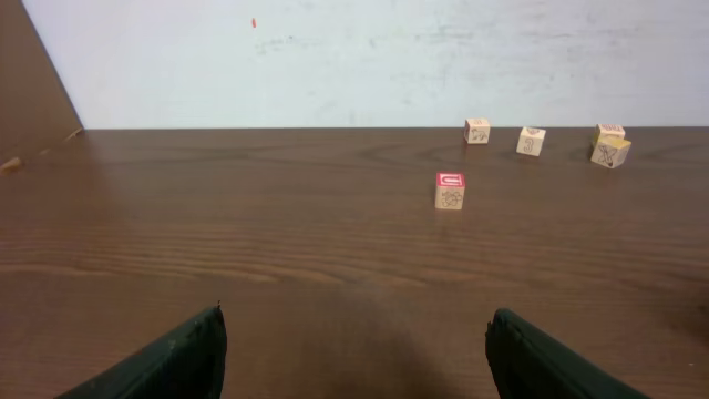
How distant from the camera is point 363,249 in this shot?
14.00 inches

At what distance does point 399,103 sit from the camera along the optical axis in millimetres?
577

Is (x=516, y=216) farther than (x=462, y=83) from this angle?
No

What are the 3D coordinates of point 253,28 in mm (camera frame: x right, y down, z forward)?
(-155, -256, 532)

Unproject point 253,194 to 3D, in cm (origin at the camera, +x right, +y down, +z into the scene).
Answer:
(-13.0, -0.7, 44.7)

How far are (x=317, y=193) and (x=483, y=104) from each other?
1.025ft

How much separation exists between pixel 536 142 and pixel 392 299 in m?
0.33

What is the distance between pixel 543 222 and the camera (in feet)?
1.25

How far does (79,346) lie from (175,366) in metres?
0.28

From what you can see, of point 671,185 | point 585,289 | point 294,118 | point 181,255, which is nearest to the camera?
point 585,289

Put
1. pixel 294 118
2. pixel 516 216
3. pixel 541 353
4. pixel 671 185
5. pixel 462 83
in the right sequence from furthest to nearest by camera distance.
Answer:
1. pixel 294 118
2. pixel 462 83
3. pixel 671 185
4. pixel 516 216
5. pixel 541 353

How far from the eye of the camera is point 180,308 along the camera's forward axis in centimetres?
30.4

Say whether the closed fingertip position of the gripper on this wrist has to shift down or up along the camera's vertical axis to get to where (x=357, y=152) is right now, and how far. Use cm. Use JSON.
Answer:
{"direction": "up", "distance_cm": 10.4}

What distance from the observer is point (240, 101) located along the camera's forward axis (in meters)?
0.60

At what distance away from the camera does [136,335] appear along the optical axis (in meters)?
0.28

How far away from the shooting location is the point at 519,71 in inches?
21.08

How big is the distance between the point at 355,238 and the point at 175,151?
359mm

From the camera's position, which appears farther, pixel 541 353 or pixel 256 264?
pixel 256 264

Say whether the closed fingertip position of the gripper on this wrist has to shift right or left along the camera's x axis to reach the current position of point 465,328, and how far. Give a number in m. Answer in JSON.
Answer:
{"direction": "right", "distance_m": 0.085}

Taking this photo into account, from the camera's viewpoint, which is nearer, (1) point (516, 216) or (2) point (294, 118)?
(1) point (516, 216)

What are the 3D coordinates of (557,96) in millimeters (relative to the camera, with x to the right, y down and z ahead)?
(310, -160, 551)

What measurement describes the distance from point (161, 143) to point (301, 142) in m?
0.23

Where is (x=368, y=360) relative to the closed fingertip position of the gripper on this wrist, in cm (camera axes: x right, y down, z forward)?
(0.9, 8.2, 16.3)

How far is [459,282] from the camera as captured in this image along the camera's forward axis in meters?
0.32

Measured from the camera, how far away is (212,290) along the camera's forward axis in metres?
0.32

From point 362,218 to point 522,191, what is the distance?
0.20 metres

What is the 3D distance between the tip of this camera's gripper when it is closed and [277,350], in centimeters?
19.8
